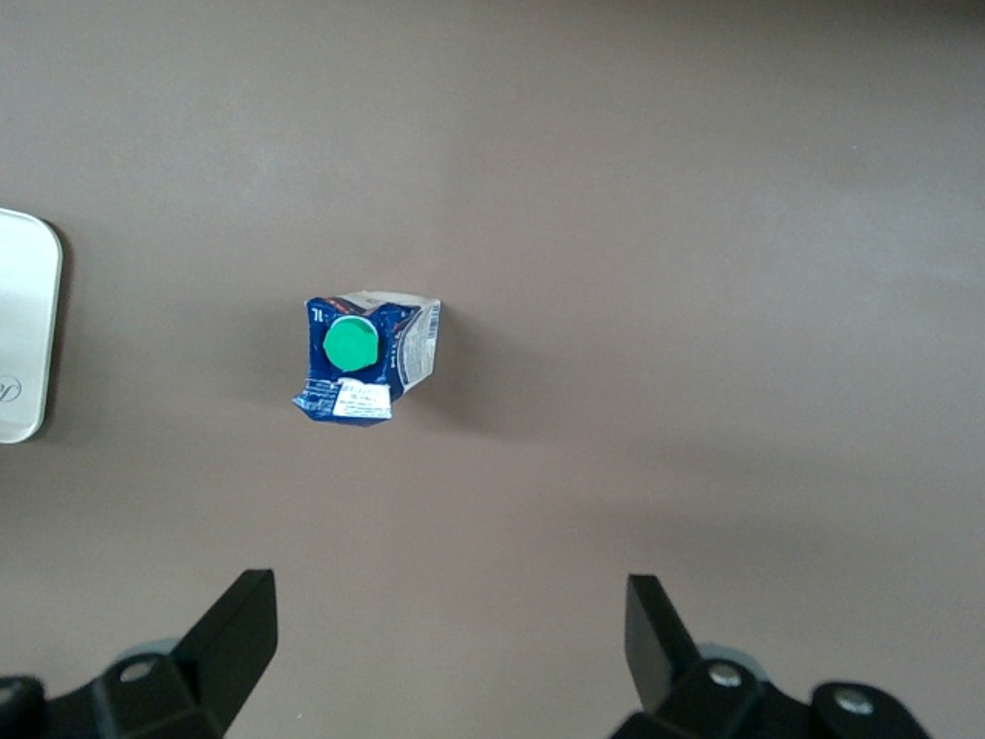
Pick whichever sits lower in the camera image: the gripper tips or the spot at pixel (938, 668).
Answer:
The spot at pixel (938, 668).
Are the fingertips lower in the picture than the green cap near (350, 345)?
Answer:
Yes.
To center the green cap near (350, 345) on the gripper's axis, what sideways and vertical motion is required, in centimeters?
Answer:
Left: 7.7cm and up: 5.2cm.
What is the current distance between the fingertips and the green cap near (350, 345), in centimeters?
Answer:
About 23.1cm.
